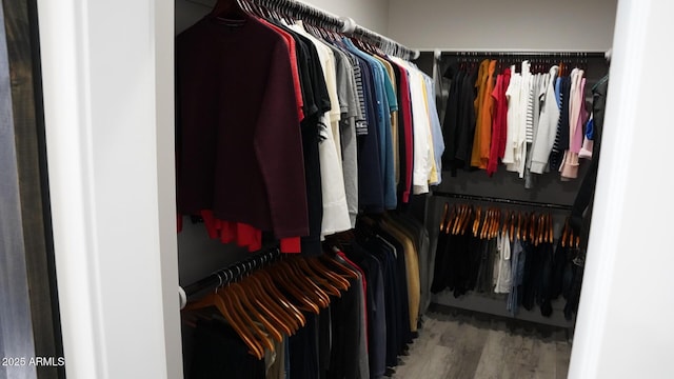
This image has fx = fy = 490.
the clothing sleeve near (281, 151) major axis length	0.56 meters
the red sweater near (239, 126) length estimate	0.64 meters
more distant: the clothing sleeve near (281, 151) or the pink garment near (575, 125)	the pink garment
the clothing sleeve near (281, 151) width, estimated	0.13 meters
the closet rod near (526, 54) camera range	2.97 meters
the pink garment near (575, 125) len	0.61 meters
